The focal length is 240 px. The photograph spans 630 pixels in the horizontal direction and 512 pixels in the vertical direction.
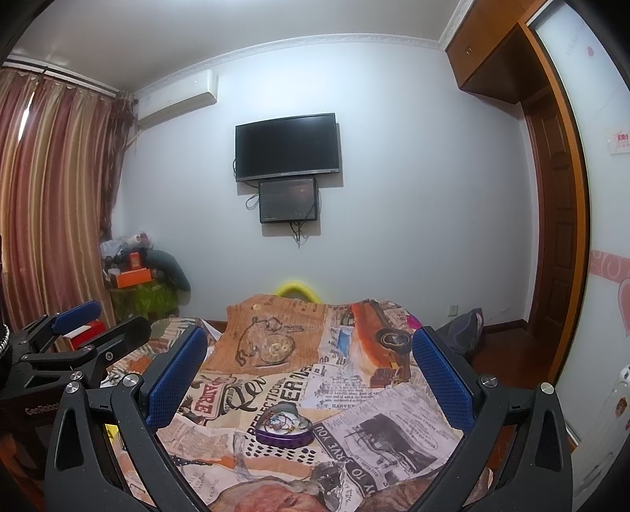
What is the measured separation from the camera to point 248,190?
167.8 centimetres

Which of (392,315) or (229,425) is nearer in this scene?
(229,425)

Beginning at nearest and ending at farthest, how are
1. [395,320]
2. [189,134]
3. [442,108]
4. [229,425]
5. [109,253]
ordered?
[229,425]
[395,320]
[442,108]
[109,253]
[189,134]

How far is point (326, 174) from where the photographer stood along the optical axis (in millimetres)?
1588

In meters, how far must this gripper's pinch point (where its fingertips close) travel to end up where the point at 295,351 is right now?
0.699

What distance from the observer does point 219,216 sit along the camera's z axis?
1733 millimetres

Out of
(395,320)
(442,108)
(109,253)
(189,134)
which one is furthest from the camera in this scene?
(189,134)

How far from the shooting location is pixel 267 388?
51.3cm

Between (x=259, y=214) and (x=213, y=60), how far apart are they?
1.563 metres

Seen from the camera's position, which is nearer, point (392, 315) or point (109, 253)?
point (392, 315)

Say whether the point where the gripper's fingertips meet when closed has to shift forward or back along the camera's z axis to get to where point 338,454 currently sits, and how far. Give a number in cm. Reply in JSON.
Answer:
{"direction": "forward", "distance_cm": 17.6}

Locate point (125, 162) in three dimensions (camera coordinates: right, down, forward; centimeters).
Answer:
(-180.3, -96.8, 178.1)

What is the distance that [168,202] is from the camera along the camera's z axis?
5.812 ft

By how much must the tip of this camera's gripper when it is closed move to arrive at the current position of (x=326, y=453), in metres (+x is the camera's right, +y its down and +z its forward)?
(0.032, 0.286, 0.183)

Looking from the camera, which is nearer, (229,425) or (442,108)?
(229,425)

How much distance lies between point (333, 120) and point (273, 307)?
4.194ft

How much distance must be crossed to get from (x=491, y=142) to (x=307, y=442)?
2174mm

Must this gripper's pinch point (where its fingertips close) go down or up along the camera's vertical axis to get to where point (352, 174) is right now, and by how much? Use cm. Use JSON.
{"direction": "up", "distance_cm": 61.8}

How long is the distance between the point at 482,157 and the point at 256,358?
6.504 feet

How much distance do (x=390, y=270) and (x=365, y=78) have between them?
1.457 meters

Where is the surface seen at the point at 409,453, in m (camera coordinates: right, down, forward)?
(0.167, 0.316, 0.276)

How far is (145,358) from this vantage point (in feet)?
2.766

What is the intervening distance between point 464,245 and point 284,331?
1.449 metres

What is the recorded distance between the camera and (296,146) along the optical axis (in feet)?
4.976

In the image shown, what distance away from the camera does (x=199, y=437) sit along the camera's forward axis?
0.335 m

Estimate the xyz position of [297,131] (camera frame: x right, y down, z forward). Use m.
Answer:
(-0.062, -0.875, 1.499)

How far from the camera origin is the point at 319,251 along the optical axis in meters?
1.678
